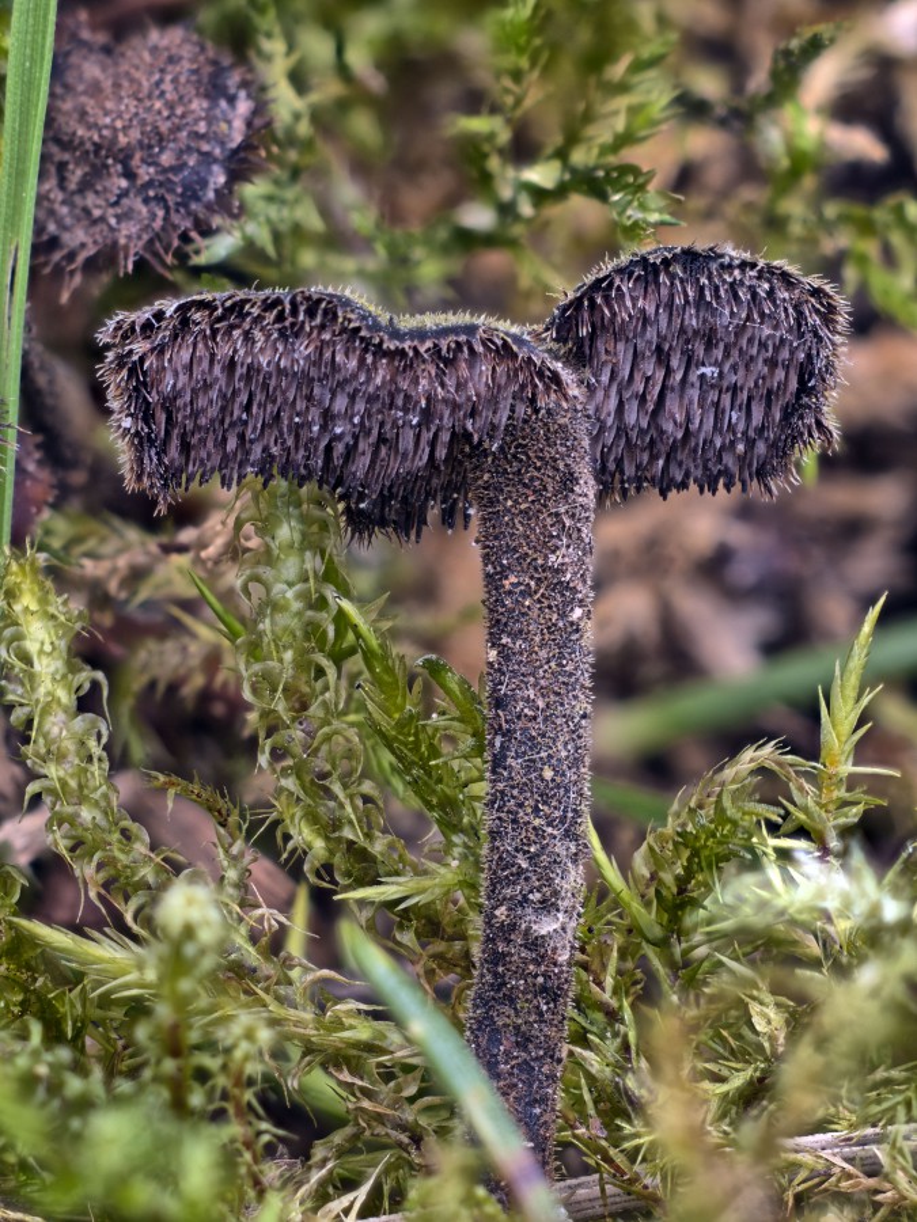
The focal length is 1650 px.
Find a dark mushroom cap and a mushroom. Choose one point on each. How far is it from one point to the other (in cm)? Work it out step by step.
Dark mushroom cap: pixel (319, 399), depth ≈ 5.8 cm
Mushroom: pixel (529, 492), depth ≈ 6.0 cm
Difference in the image plane ≈ 0.8 cm
Depth difference = 6.0 - 5.8 = 0.2 cm
Total distance = √(difference in the image plane² + depth difference²) = √(0.8² + 0.2²) = 0.8 cm
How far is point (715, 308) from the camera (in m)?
0.059
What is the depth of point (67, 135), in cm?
7.4
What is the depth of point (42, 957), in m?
0.066
